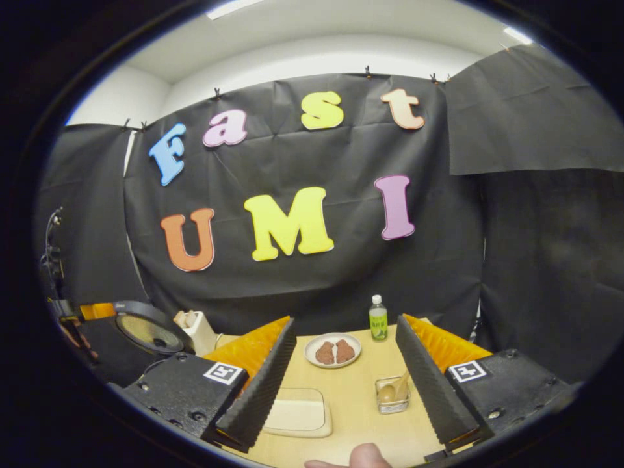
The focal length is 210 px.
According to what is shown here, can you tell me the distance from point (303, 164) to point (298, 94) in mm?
466

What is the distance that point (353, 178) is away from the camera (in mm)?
875

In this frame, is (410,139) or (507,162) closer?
(507,162)

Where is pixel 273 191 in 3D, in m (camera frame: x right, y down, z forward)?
(-0.172, -0.209, 0.889)

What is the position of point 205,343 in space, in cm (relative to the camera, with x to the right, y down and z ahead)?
(-43.0, 46.3, 62.2)

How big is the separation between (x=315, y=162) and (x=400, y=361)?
0.933m

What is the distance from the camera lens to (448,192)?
0.826 m

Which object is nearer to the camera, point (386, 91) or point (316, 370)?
point (316, 370)

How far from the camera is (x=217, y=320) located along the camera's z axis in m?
0.895

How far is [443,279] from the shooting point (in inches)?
33.71

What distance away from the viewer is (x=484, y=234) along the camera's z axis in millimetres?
783

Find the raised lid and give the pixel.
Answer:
(147, 331)

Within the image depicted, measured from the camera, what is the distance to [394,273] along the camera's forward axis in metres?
0.883

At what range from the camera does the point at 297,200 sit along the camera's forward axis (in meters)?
0.890

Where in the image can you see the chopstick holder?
(392, 396)

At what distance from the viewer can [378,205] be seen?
86.7 centimetres

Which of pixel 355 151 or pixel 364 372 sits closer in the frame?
pixel 364 372

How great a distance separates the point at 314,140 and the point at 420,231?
26.83 inches

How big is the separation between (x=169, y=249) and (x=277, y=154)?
0.732 metres
